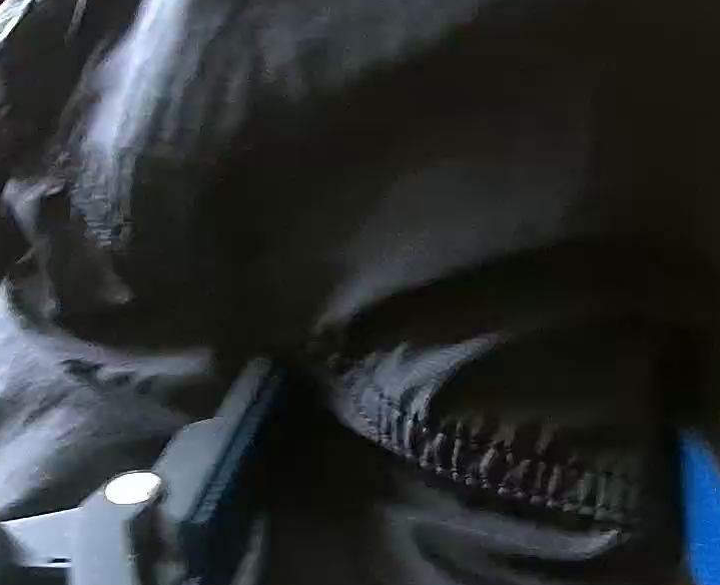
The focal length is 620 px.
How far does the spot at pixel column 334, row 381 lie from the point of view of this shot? roughly 100 mm
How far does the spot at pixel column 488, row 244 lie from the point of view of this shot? roughly 84 mm
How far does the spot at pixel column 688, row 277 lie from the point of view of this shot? roughly 85 mm
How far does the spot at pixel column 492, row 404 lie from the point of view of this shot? roughly 86 mm
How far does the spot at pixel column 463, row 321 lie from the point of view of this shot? roughly 88 mm
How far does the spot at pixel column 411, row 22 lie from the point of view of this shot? roughly 85 mm
